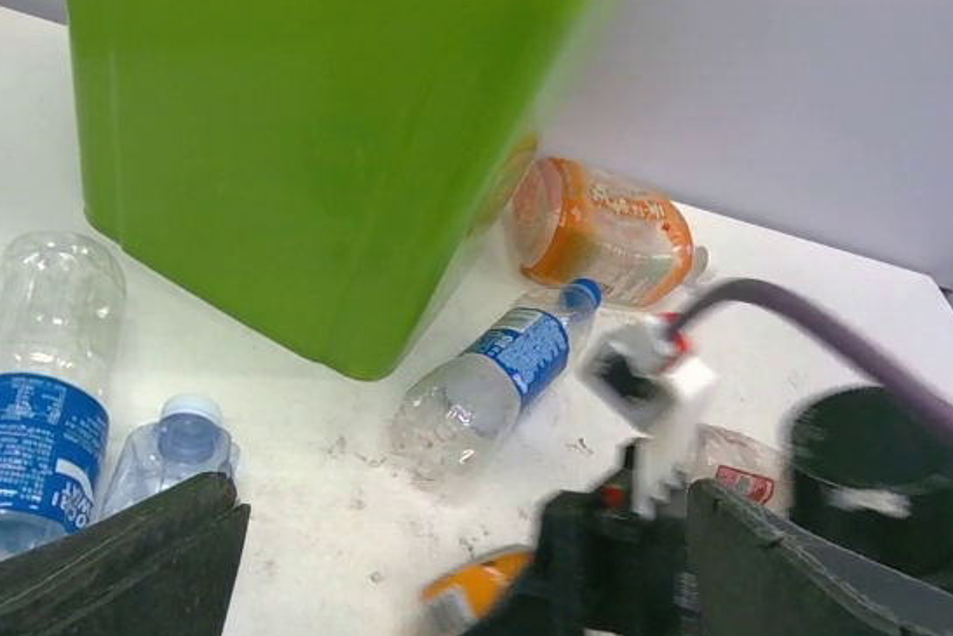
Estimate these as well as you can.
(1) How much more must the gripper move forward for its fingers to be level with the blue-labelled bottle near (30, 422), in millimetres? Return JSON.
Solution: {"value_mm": 120}
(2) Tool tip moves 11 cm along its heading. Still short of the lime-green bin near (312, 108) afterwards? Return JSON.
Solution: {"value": true}
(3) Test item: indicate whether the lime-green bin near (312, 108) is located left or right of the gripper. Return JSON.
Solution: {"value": "left"}
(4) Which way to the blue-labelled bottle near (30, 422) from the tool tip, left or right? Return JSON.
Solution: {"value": "left"}
